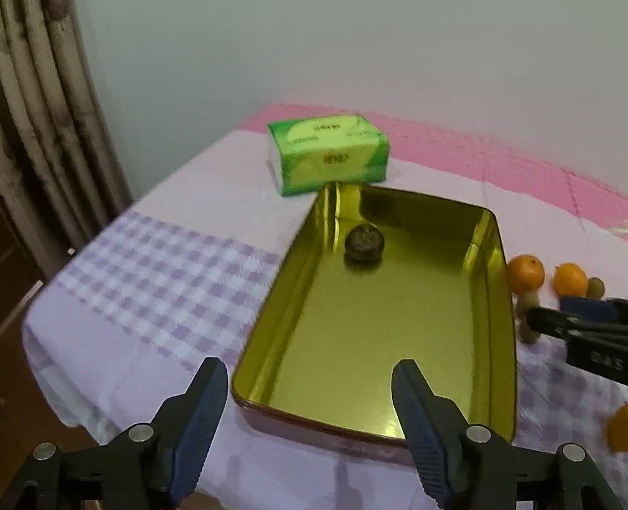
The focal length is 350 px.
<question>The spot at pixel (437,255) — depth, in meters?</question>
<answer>Maybe 0.331 meters.</answer>
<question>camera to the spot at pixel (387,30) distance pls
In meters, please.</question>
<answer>Depth: 0.480 meters.</answer>
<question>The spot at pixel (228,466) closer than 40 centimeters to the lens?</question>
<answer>yep</answer>
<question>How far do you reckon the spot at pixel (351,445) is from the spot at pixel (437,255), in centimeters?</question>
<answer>Roughly 20.8 centimeters.</answer>
